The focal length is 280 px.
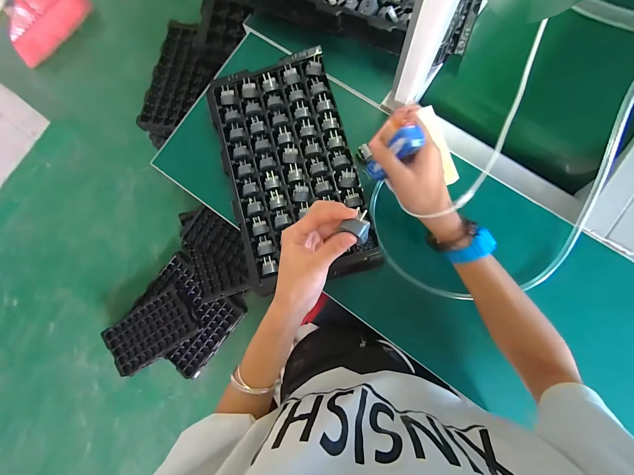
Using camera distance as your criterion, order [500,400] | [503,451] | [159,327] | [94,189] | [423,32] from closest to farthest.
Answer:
[503,451] < [423,32] < [500,400] < [159,327] < [94,189]

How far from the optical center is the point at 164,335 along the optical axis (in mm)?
1166

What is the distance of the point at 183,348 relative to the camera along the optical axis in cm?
116.9

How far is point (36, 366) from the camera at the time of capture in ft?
4.10

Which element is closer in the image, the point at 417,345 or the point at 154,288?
the point at 417,345

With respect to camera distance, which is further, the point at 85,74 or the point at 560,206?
the point at 85,74

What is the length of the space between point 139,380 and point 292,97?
1329mm

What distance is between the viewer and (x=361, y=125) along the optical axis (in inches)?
17.60

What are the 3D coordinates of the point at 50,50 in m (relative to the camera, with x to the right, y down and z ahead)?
(-1.395, -0.979, 1.451)

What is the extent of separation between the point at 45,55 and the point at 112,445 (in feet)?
6.44

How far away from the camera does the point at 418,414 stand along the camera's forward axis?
307 millimetres

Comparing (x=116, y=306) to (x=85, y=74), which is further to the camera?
(x=85, y=74)

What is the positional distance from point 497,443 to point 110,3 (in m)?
2.41

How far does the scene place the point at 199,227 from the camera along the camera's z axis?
106.3cm

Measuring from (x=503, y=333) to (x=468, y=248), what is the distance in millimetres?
118

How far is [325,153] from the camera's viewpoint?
428mm

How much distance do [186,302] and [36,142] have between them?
1.15m

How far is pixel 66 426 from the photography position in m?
1.29

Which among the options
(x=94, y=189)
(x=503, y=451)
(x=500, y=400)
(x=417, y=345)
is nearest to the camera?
(x=503, y=451)

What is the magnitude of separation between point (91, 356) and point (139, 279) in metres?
0.43

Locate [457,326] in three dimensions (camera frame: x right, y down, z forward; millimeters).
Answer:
(198, 125, 390)

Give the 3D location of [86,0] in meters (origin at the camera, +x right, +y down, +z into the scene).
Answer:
(-1.253, -1.285, 1.504)

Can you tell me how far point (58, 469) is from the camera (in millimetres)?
1267
